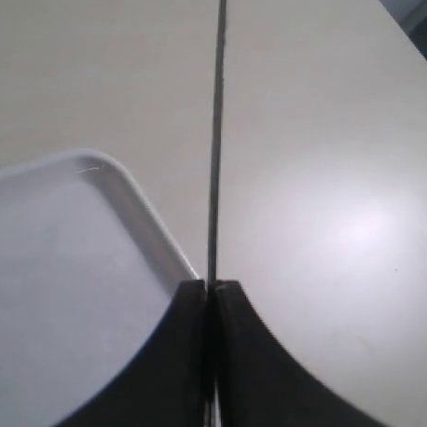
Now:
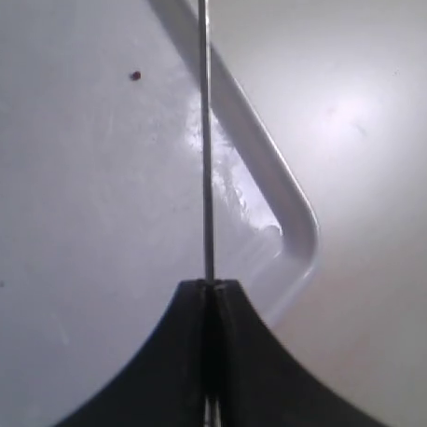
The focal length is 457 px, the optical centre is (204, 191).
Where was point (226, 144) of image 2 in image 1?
hidden
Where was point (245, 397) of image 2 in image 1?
on the gripper
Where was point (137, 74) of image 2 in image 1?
hidden
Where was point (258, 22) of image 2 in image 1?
[260, 266]
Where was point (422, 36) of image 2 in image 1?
[420, 224]
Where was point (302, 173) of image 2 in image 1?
hidden
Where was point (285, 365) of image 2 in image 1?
on the gripper
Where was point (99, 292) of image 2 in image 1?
out of view
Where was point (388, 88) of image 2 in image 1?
[392, 292]
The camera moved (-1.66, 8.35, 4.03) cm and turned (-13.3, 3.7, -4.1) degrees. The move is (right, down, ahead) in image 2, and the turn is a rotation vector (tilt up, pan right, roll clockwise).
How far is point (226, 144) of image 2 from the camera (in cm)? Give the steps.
Match in image 1: hidden, so can't triangulate
Depth by eye ~ 23.3 cm
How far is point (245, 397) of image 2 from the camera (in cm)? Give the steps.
Match in image 1: it moves with the camera, so can't triangulate
Depth by eye ~ 6.8 cm
